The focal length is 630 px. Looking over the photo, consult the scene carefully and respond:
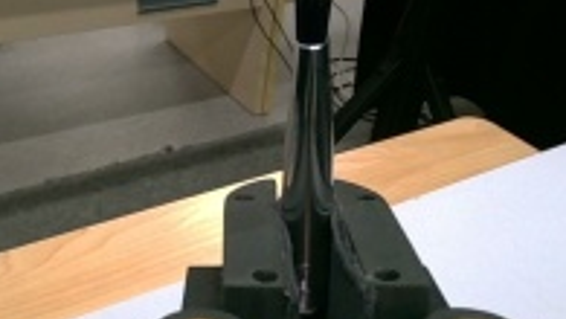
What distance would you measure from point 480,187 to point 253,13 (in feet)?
4.06

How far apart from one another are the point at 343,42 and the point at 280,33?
0.39 metres

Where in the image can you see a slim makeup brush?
[309, 123]

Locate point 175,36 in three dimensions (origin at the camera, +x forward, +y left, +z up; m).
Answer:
(2.120, 0.363, 0.412)

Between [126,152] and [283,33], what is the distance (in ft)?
1.73

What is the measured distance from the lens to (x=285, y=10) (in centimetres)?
169.1

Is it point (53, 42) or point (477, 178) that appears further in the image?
point (53, 42)

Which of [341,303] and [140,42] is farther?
[140,42]

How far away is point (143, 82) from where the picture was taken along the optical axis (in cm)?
189.3

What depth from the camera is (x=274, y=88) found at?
1.82 metres

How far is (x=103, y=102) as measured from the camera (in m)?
1.76

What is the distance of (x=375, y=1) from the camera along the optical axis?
1546 millimetres

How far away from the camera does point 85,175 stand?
58.16 inches

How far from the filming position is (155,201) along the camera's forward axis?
143.7 centimetres

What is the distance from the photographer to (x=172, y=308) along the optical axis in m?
0.37

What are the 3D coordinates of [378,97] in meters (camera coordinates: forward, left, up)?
(1.585, -0.232, 0.151)

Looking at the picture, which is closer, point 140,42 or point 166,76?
point 166,76

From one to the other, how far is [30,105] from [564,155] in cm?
147.6
